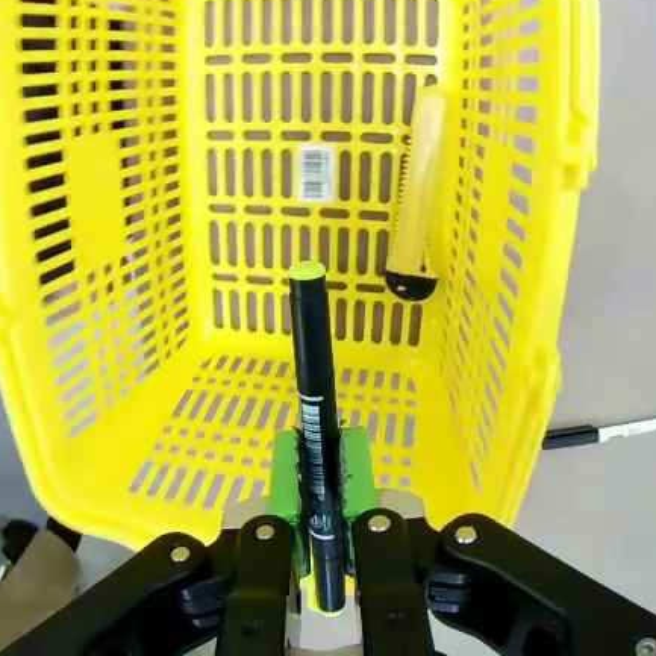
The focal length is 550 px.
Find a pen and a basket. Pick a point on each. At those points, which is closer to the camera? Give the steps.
Pen: pixel (312, 355), depth ≈ 12.9 cm
Basket: pixel (517, 156), depth ≈ 20.9 cm
Compare the depths: 12.9 < 20.9
Closer: pen
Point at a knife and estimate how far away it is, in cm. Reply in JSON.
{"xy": [418, 187], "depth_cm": 34.3}
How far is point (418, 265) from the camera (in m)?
0.361
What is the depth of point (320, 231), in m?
0.388
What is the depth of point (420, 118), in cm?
33.6
